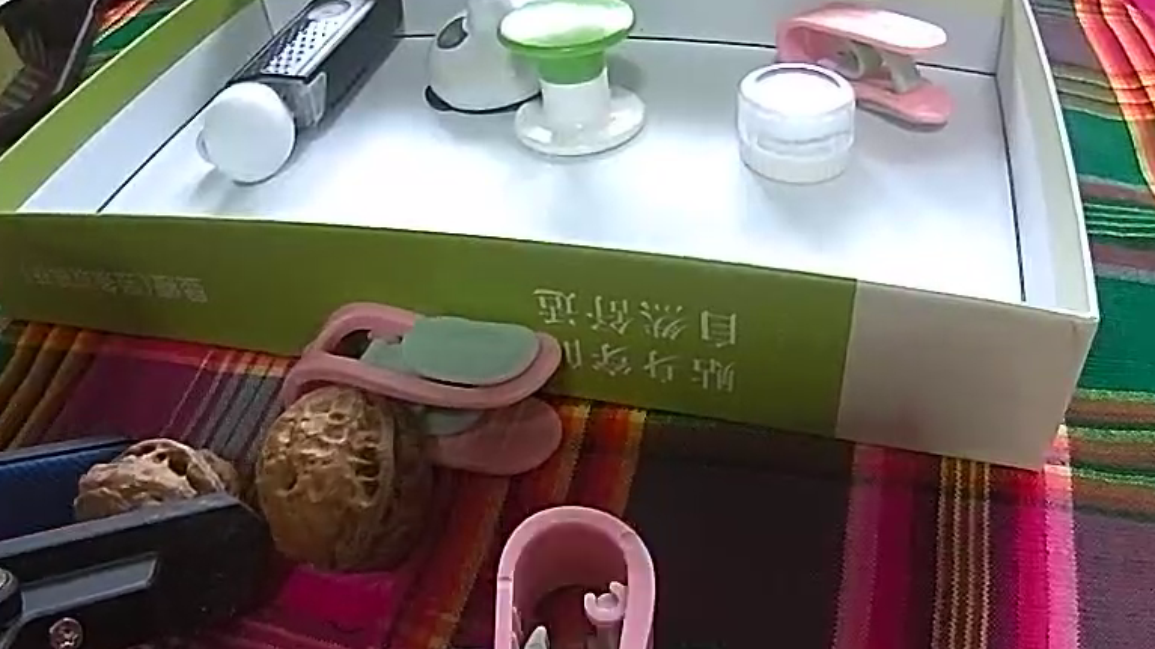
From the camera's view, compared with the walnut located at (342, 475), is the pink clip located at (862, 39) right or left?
Right
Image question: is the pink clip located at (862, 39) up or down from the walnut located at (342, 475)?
Up
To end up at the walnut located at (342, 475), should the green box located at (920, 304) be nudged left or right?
Left
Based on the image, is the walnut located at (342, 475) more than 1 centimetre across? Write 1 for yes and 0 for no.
1
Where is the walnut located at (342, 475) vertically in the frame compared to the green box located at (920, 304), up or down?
Down
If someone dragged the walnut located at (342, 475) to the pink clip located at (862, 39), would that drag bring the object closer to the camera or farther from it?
Farther
